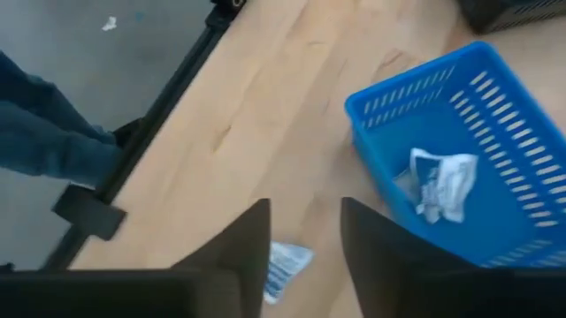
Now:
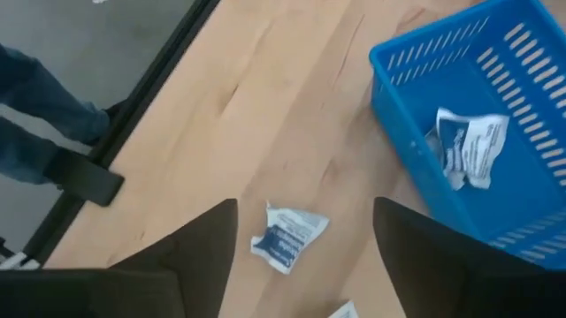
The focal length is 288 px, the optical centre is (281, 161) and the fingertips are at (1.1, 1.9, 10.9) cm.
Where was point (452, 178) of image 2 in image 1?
[427, 213]
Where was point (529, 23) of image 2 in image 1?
[490, 72]
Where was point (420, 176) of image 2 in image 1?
[397, 210]
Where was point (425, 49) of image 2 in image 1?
[399, 95]
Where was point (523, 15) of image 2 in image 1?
[484, 65]
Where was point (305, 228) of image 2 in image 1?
[292, 261]
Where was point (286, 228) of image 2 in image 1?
[273, 260]
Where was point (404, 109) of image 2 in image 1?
[375, 151]
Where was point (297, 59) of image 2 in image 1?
[285, 101]
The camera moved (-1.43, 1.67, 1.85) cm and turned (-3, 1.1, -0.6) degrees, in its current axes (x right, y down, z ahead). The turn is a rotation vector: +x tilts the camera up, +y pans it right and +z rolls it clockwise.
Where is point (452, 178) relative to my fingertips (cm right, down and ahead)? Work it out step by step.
Same point in image 1: (427, 213)
Lens distortion: small
Without the rotation = (427, 213) rotated by (3, -1.1, 0.6) degrees = (419, 199)
Disparity in x = 419 - 452 = -33 px
Pixels from centre = 419 - 281 = 138 px
Depth = (focal length * move right - pixels from centre * move ahead) / disparity = (288 * (-1.43) - 138 * 1.85) / (-33) = (-411.84 - 255.3) / (-33) = -667.14 / (-33) = 20.2 cm
Right of the camera ~ 12.1 cm
Down from the camera ~ 1.3 cm
Offset = (right, down, depth) - fingertips = (12.1, 1.3, 20.2) - (1.1, 1.9, 10.9) = (11.0, -0.6, 9.3) cm
If I closed now, would that point be between the fingertips? no
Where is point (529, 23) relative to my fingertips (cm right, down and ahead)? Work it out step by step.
Same point in image 1: (490, 72)
Lens distortion: small
Without the rotation = (490, 72) rotated by (3, -1.1, 0.6) degrees = (486, 59)
Disparity in x = 486 - 529 = -43 px
Pixels from centre = 486 - 281 = 205 px
Depth = (focal length * move right - pixels from centre * move ahead) / disparity = (288 * (-1.43) - 205 * 1.85) / (-43) = (-411.84 - 379.25) / (-43) = -791.09 / (-43) = 18.4 cm
Right of the camera ~ 16.0 cm
Down from the camera ~ -8.9 cm
Offset = (right, down, depth) - fingertips = (16.0, -8.9, 18.4) - (1.1, 1.9, 10.9) = (14.9, -10.8, 7.5) cm
If I closed now, would that point be between the fingertips? no
